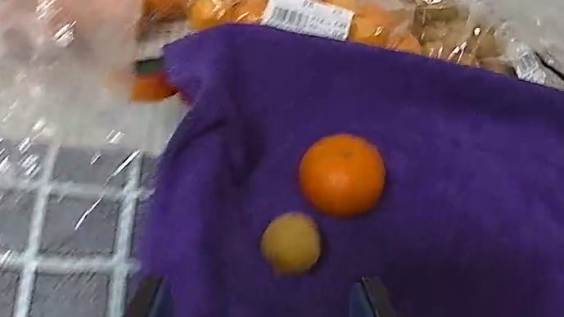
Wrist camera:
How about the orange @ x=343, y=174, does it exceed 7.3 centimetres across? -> No
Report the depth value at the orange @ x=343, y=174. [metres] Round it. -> Roughly 0.23 metres from the viewpoint.
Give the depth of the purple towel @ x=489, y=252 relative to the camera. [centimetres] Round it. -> The camera is 25 centimetres from the purple towel @ x=489, y=252.
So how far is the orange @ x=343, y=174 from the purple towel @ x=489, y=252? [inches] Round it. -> 4 inches
